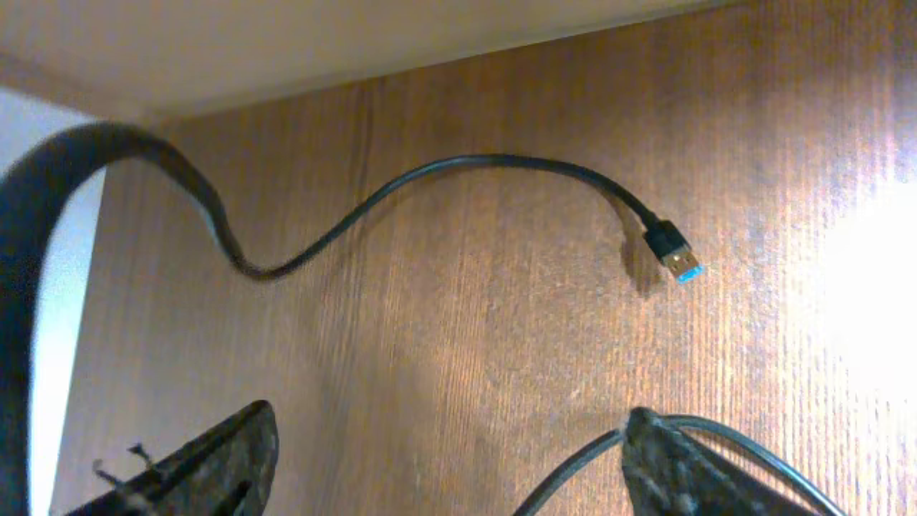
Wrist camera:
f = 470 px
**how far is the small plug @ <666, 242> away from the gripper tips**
about 17.4 cm

